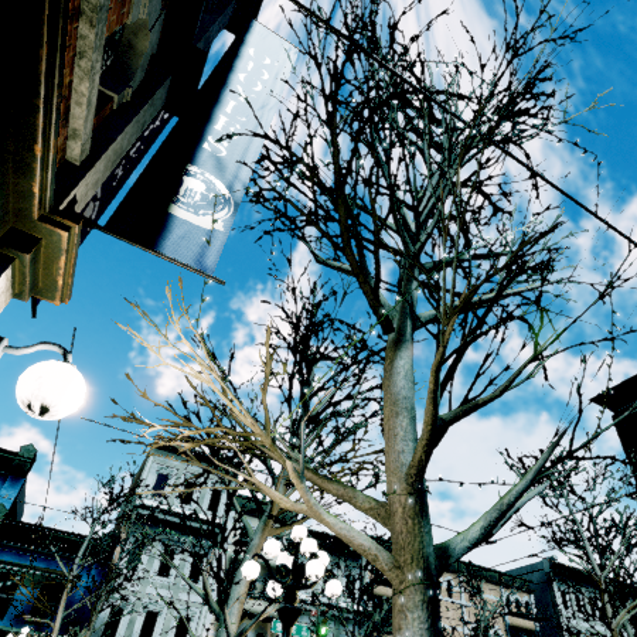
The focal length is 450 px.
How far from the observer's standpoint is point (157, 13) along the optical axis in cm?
393

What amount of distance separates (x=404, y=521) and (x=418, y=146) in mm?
5190

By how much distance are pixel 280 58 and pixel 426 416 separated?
5533 mm

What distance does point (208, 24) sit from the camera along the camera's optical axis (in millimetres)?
5628

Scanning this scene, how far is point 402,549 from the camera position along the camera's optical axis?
286 cm

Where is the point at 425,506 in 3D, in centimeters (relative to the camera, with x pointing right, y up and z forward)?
(77, -134, 306)

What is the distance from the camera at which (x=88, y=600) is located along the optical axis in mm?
17621

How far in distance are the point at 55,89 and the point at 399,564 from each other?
3154 millimetres

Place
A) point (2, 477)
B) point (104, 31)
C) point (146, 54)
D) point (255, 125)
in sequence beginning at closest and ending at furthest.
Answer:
point (104, 31) → point (146, 54) → point (255, 125) → point (2, 477)

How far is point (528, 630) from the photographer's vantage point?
30.1m

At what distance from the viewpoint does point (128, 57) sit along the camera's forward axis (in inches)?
157

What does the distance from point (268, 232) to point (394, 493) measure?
2.67m

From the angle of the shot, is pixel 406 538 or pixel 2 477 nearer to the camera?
pixel 406 538

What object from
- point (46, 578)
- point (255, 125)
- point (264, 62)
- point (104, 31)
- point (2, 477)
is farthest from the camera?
point (2, 477)

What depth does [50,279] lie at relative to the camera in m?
2.91

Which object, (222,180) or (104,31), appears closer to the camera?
(104,31)

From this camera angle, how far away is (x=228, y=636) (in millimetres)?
6310

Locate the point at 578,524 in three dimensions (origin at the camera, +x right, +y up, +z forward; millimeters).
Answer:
(8679, -6883, 14046)

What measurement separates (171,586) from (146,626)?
1938 mm

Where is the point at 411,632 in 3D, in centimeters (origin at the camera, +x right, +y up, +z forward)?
(56, -189, 252)

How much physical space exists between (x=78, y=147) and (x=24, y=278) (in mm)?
1003

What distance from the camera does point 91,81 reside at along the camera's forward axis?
9.54 ft

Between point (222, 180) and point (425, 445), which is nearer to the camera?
point (425, 445)
